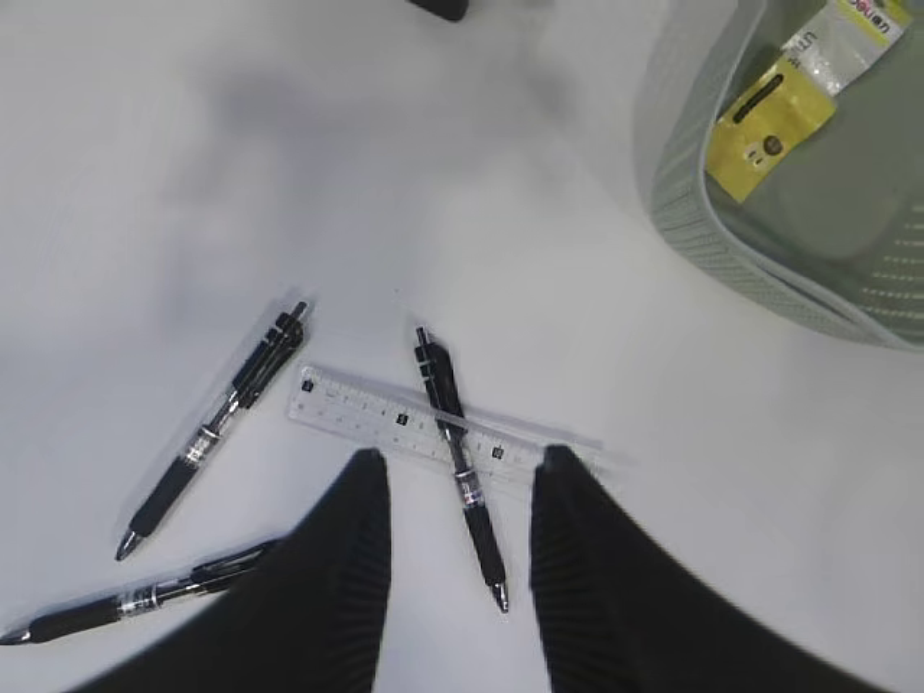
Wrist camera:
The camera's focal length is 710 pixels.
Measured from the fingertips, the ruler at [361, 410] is 0.240 m away.
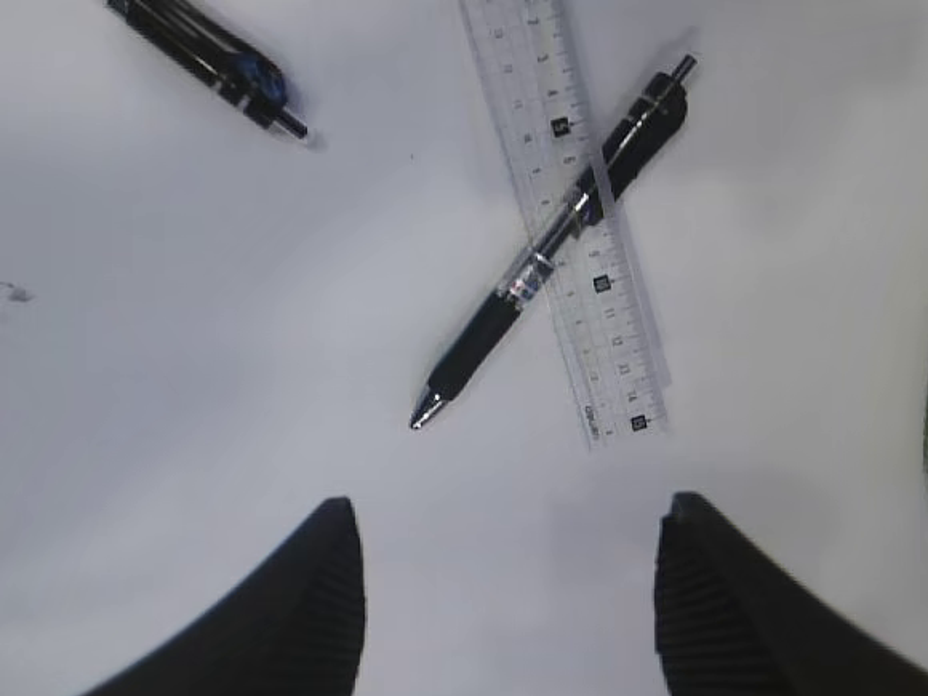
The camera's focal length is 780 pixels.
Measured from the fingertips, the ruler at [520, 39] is 0.164 m away.
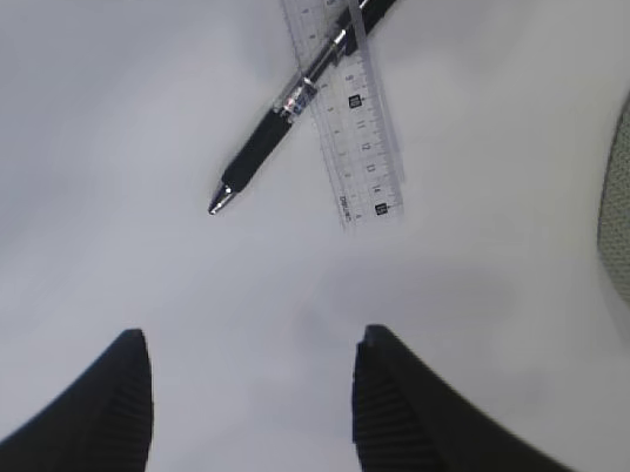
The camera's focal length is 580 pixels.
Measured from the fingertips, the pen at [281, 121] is 0.143 m away.
